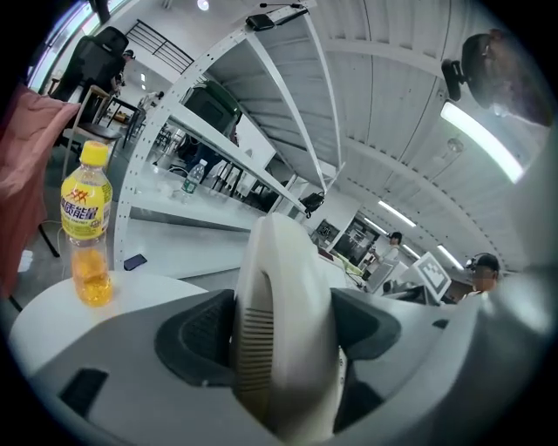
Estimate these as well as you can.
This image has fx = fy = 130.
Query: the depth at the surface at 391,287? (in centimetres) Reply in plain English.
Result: The depth of the surface at 391,287 is 15.9 cm.
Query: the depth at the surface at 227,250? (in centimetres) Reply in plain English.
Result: The depth of the surface at 227,250 is 132.5 cm.
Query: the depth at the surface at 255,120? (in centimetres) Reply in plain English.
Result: The depth of the surface at 255,120 is 105.1 cm.
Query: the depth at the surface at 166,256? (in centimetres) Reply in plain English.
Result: The depth of the surface at 166,256 is 74.0 cm.
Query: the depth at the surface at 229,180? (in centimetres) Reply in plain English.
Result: The depth of the surface at 229,180 is 402.9 cm.
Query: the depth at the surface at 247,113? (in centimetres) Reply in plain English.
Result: The depth of the surface at 247,113 is 95.9 cm.
